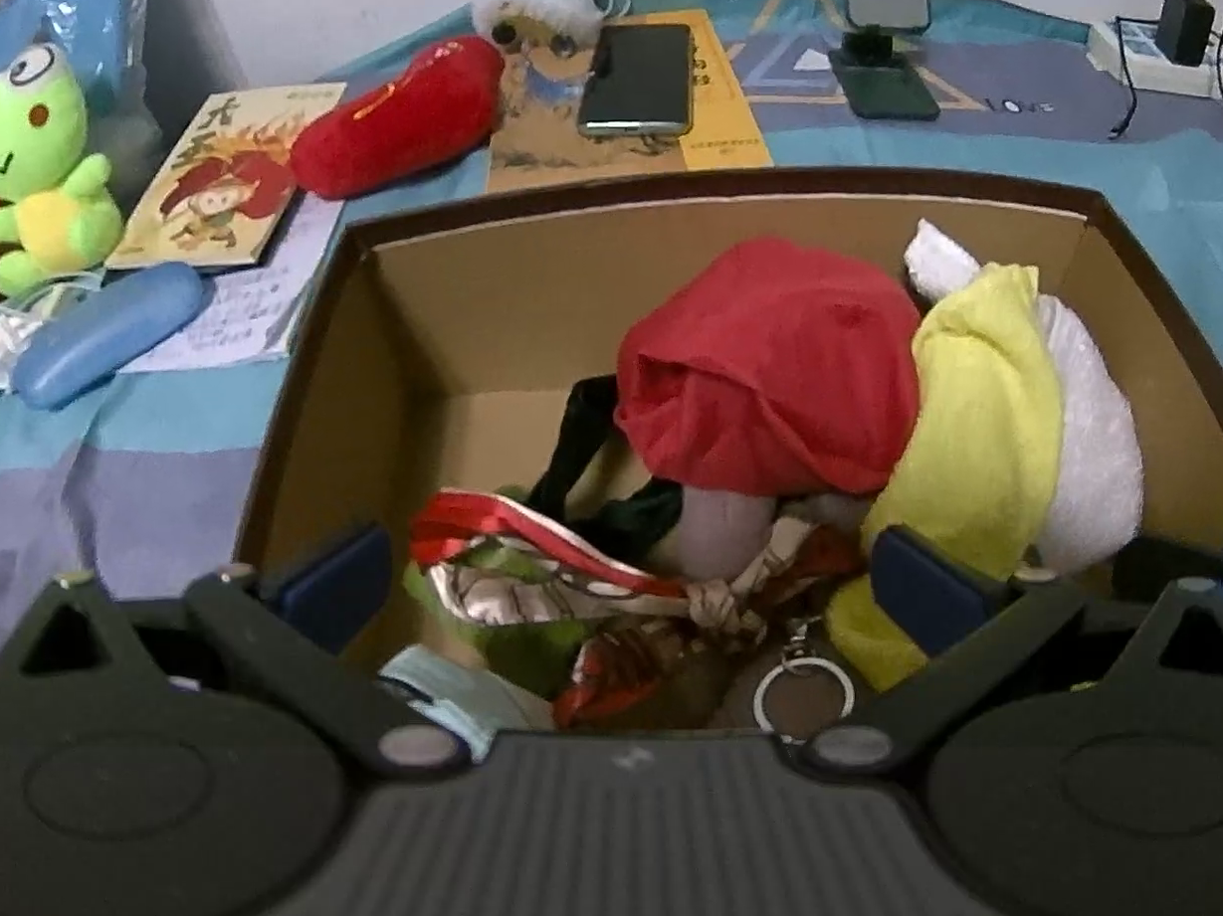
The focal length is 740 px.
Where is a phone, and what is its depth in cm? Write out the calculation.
Location: (641, 86)
Opposite edges: (588, 81), (692, 81)
Apparent size = 692 − 588 = 104 px
True size ≈ 7.3 cm
Distance = focal length × true size / apparent size = 740 × 7.3 / 104 = 51.9 cm
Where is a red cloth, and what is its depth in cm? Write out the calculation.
Location: (773, 377)
Opposite edges: (618, 365), (914, 369)
Apparent size = √((914 − 618)² + (369 − 365)²) = 296 px
True size ≈ 9.4 cm
Distance = focal length × true size / apparent size = 740 × 9.4 / 296 = 23.5 cm
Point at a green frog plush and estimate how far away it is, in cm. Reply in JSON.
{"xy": [21, 153], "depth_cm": 36.8}
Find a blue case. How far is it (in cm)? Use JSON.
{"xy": [131, 314], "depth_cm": 38.2}
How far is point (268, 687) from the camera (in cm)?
6.5
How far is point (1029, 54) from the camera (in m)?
0.553
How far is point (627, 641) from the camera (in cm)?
19.4
